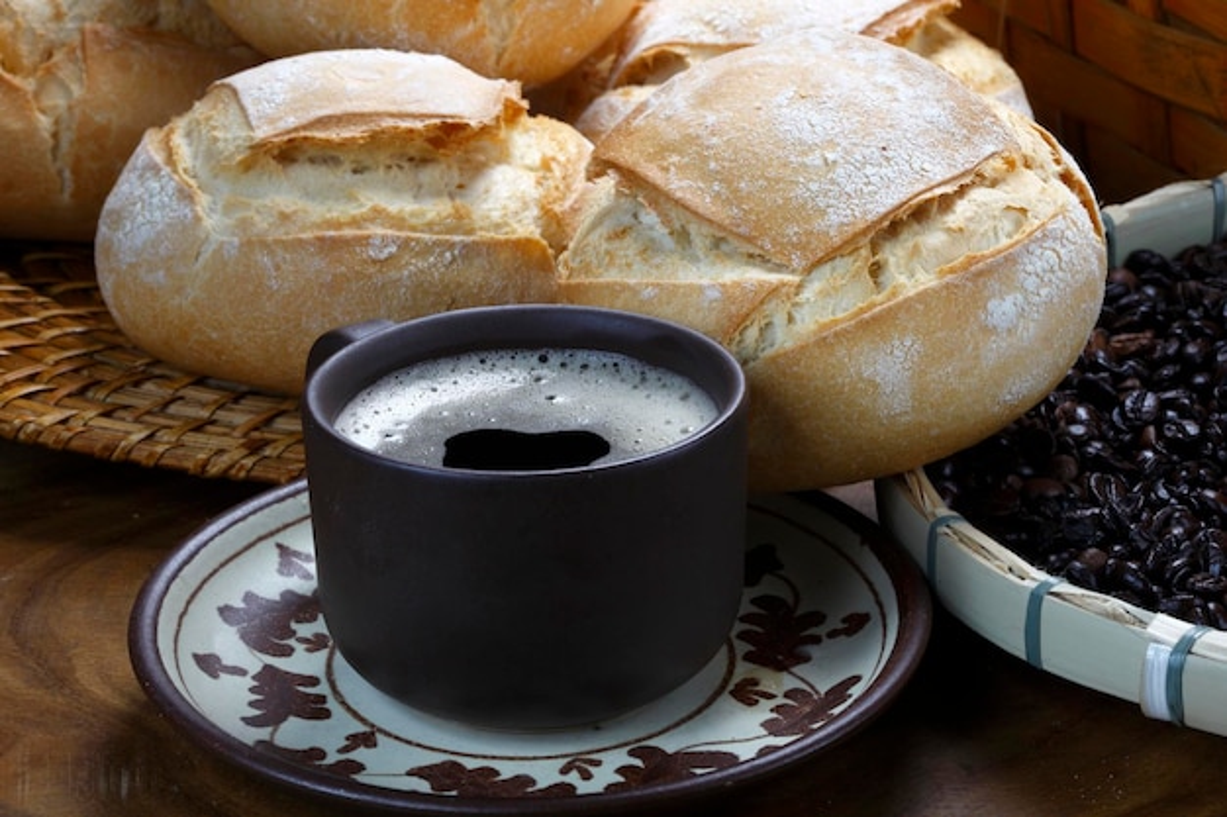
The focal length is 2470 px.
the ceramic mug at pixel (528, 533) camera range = 440 mm
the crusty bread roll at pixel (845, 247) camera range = 502 mm
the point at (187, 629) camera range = 491 mm
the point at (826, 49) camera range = 540 mm
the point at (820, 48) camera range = 541 mm
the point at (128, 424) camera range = 578 mm
